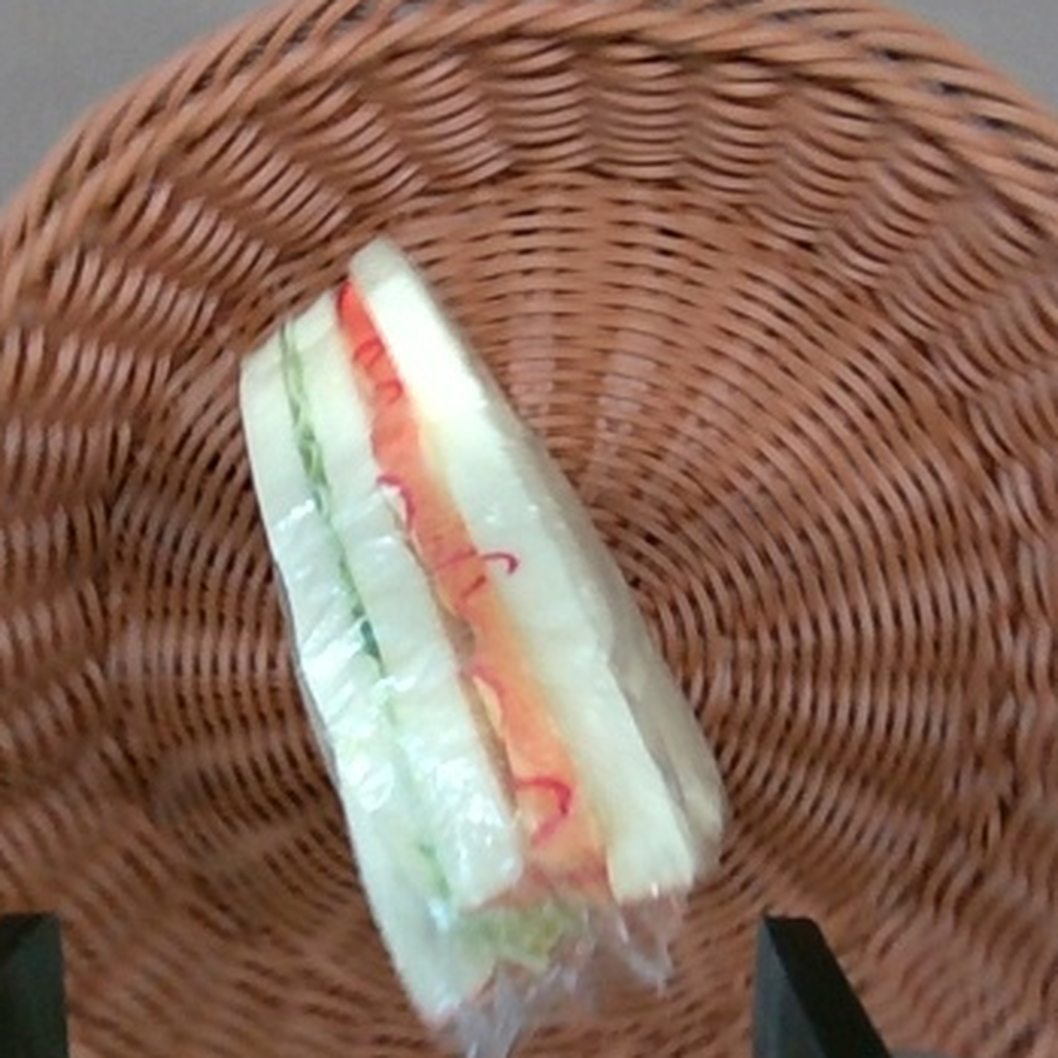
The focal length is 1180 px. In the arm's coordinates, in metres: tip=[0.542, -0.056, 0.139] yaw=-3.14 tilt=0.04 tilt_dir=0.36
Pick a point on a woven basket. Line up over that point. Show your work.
Woven basket: at (877, 383)
Where the gripper would land: (426, 893)
Error right in the picture ≈ 0.094 m
Error up in the picture ≈ 0.071 m
Picture right, in the arm's axes = (cos(yaw), sin(yaw)) = (cos(-3.14), sin(-3.14)) = (-1.000, -0.002)
Picture up, in the arm's axes = (-sin(yaw), cos(yaw)) = (0.002, -1.000)
Move = error right × picture right + error up × picture up = 0.094 × (-1.000, -0.002) + 0.071 × (0.002, -1.000) = (-0.094, -0.071) m
New position = tip + move = (0.542, -0.056) + (-0.094, -0.071) = (0.448, -0.127) m
Length of the move = √((-0.094)² + (-0.071)²) = 0.118 m
Lined up before moving (within 0.02 m)? 0.118 ≥ 0.02, so no
